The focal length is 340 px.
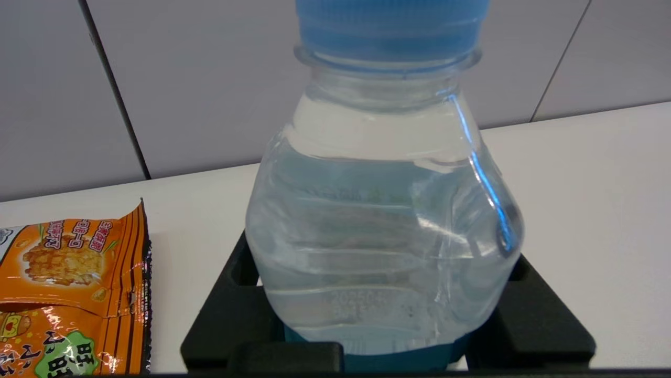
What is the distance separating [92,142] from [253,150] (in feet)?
0.38

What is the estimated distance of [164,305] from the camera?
19.0cm

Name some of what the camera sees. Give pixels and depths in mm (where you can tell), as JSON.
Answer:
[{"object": "orange snack packet", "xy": [67, 294], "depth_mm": 156}, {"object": "soda water", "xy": [383, 209]}]

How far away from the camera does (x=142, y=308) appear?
0.17m

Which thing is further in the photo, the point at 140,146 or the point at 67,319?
the point at 140,146

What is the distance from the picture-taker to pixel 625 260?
9.53 inches

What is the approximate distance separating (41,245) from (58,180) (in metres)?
0.11

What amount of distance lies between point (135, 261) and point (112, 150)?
11.2 cm

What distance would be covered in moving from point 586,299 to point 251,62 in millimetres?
275

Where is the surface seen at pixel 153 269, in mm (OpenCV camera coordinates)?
(-116, 47, 208)

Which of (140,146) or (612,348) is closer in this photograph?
(612,348)

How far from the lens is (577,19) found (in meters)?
0.32

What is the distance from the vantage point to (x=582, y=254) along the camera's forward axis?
0.24 m

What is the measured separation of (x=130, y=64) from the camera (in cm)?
21.8

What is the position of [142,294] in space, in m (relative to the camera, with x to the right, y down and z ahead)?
(-0.104, 0.053, 0.176)

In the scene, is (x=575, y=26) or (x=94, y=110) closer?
(x=94, y=110)

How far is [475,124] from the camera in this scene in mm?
355

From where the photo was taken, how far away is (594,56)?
0.36 metres
